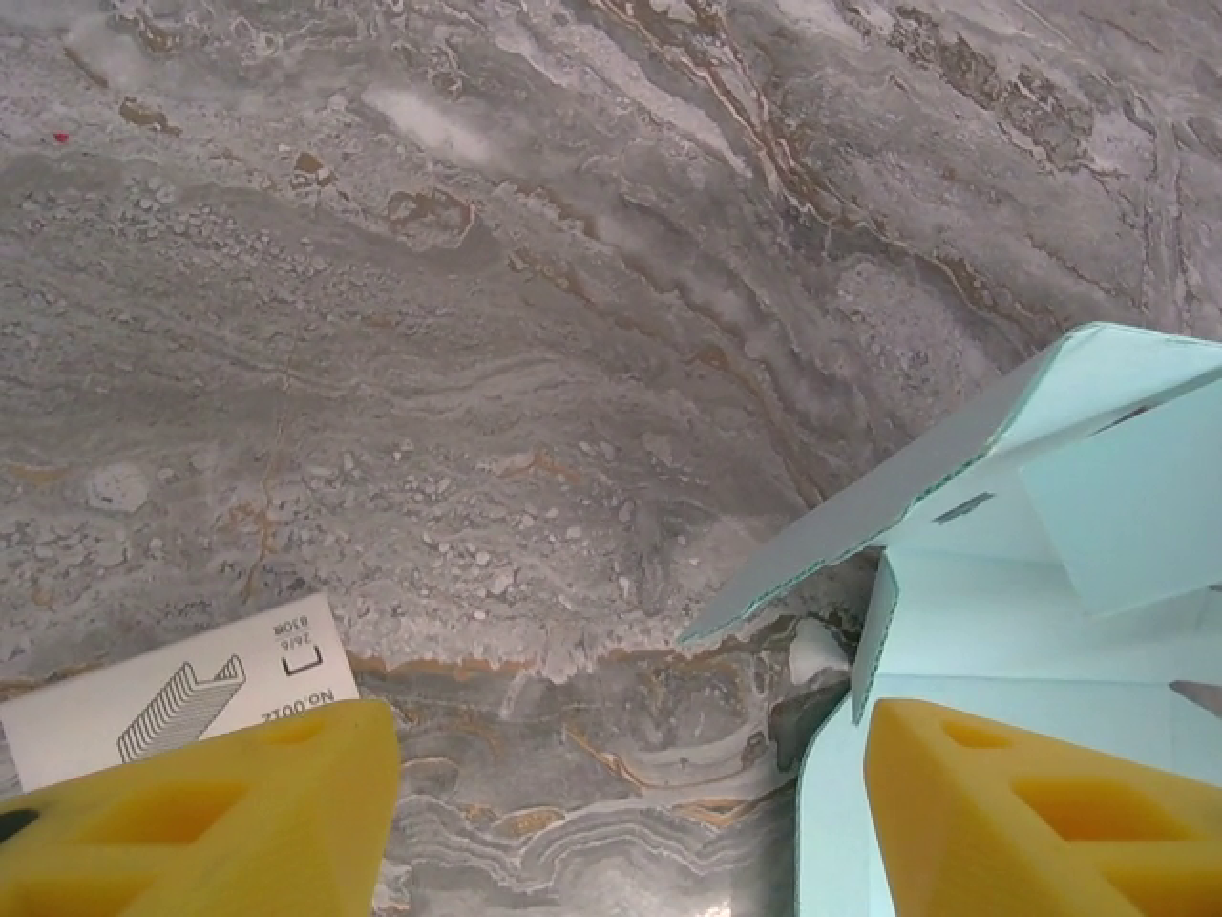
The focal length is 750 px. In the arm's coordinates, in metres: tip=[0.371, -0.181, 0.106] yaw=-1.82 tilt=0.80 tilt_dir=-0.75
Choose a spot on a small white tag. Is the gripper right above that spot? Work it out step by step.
Small white tag: pixel (174, 698)
Going straight down, the gripper lands at: (458, 695)
Gap right in the image ~ -0.056 m
Gap up in the image ~ 0.001 m
Image right, in the arm's axes = (cos(yaw), sin(yaw)) = (cos(-1.82), sin(-1.82)) = (-0.247, -0.969)
Image up, in the arm's axes = (-sin(yaw), cos(yaw)) = (0.969, -0.247)
Move = gap right * image right + gap up * image up = -0.056 * (-0.247, -0.969) + 0.001 * (0.969, -0.247) = (0.015, 0.054) m
Target = tip + move = (0.371, -0.181) + (0.015, 0.054) = (0.386, -0.127) m
Distance to move = sqrt(0.015**2 + 0.054**2) = 0.056 m
Lined up (within 0.02 m)? 0.056 >= 0.02, so no
